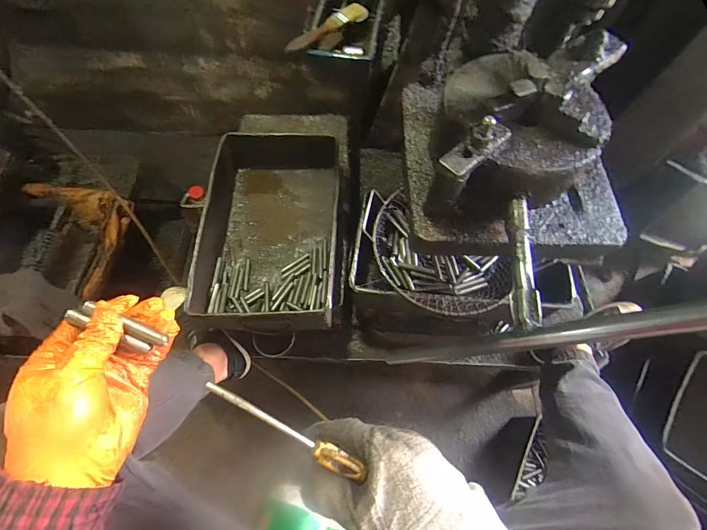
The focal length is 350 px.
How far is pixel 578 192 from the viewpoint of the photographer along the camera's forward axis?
460 millimetres

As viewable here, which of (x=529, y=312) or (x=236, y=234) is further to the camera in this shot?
(x=236, y=234)

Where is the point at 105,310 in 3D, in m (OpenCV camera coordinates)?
(-0.202, 0.037, 0.283)

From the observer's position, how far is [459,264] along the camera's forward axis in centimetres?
74.9

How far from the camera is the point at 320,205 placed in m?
0.89

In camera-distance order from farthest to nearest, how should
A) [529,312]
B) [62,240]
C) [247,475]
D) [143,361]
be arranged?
[247,475] → [62,240] → [529,312] → [143,361]

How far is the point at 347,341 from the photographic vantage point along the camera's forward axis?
89.6 cm

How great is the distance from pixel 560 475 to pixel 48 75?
7.410 feet

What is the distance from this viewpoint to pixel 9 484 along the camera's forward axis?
0.21m

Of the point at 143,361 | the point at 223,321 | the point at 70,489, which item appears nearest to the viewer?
the point at 70,489

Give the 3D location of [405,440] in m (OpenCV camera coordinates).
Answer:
(0.042, 0.143, 0.284)

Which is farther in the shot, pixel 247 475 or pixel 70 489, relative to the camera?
pixel 247 475

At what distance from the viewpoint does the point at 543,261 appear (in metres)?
0.70

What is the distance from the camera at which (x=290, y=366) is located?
1.28 metres

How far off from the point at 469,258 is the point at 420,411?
747mm

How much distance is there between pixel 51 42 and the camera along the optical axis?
147.2 centimetres

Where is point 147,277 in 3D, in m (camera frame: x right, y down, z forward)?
(-0.761, 0.045, 1.291)

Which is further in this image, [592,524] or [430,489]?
[592,524]

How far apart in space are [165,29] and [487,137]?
57.17 inches

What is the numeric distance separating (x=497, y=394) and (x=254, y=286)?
99.7 cm

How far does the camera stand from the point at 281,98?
1.49m

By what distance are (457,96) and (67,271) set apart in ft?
3.12

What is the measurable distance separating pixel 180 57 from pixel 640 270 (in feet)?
6.64
